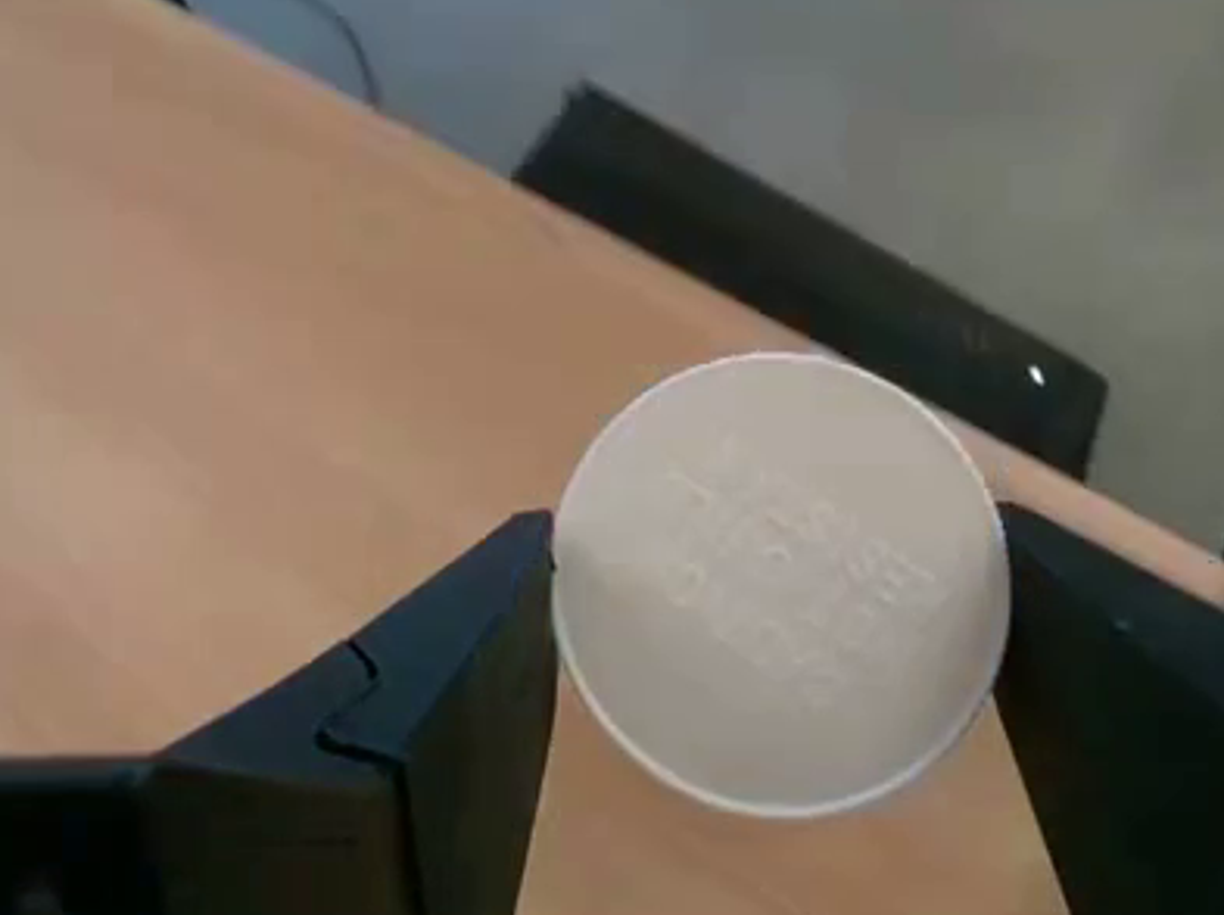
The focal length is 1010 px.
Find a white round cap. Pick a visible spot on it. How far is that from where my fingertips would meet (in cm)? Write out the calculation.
Where the fingertips would meet: pixel (778, 550), depth ~ 10.9 cm
White round cap: pixel (780, 549), depth ~ 9.6 cm
Ahead = object depth - fingertip depth = 9.6 - 10.9 = -1.3 cm
Right of the fingertips ~ -0.1 cm
Down from the fingertips ~ -0.2 cm
Distance = sqrt(ahead**2 + right**2 + down**2) = sqrt((-1.3)**2 + (-0.1)**2 + (-0.2)**2) = 1.3 cm
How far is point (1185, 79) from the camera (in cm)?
125.2
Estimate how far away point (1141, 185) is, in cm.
121.6
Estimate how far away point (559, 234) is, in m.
0.212
